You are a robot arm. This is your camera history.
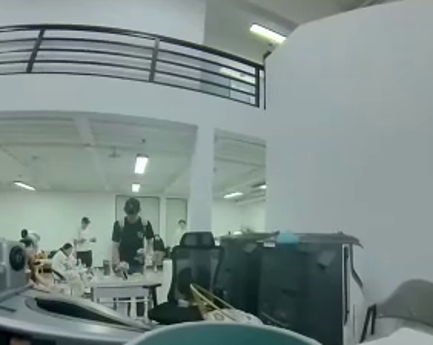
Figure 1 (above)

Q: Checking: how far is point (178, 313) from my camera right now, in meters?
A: Around 1.50 meters.
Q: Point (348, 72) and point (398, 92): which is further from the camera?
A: Point (348, 72).
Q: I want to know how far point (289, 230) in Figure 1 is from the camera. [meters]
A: Around 2.48 meters.
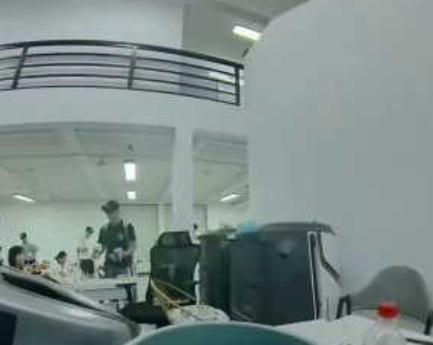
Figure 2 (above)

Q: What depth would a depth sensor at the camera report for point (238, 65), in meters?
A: Around 3.77 meters.
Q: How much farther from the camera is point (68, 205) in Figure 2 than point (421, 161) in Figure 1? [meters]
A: 4.28 meters.
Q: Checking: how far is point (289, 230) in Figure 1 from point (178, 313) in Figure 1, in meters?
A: Around 1.55 meters.
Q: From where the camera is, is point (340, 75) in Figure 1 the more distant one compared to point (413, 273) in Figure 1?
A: Yep.
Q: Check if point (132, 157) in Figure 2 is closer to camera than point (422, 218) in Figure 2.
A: Nope.
